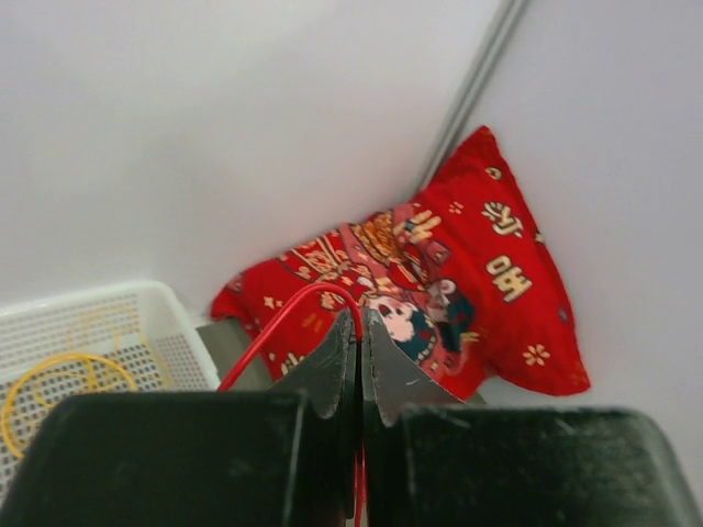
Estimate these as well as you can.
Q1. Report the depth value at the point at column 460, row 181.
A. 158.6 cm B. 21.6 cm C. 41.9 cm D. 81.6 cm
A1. D.

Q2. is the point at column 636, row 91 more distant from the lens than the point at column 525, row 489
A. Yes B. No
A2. A.

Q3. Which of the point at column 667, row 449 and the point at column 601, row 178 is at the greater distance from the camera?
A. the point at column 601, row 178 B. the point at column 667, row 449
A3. A.

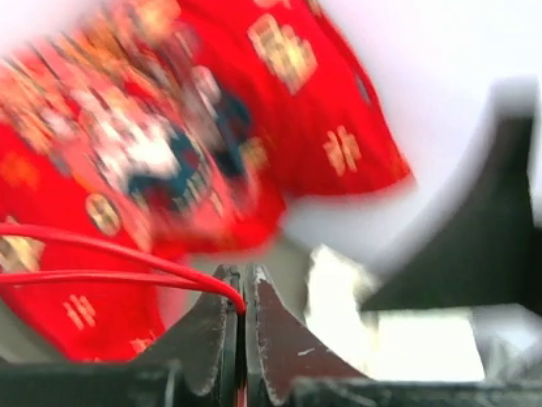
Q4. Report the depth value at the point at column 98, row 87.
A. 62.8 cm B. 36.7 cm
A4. A.

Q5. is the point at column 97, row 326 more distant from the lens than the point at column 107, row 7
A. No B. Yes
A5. A.

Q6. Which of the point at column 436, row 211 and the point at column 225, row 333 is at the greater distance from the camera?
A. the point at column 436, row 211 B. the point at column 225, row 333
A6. A.

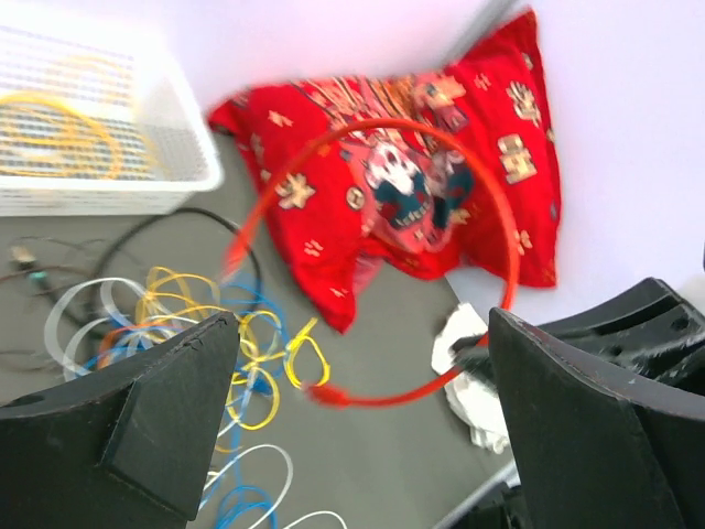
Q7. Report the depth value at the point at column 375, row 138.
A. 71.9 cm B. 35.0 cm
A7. A.

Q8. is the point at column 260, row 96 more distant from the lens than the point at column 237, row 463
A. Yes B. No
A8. A.

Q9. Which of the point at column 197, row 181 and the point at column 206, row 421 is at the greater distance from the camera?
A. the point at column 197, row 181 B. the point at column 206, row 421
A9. A.

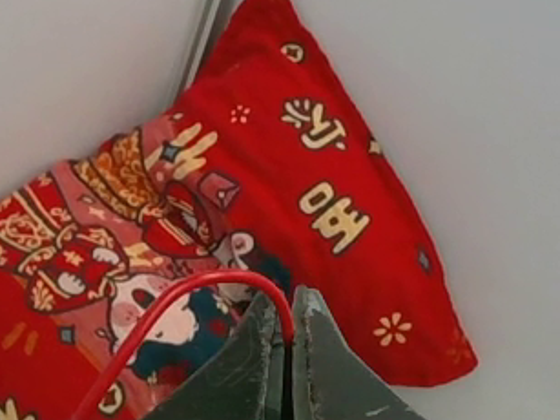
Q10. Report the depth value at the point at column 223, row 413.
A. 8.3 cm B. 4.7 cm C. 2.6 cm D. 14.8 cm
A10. A.

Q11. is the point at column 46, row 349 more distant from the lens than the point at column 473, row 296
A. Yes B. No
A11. B.

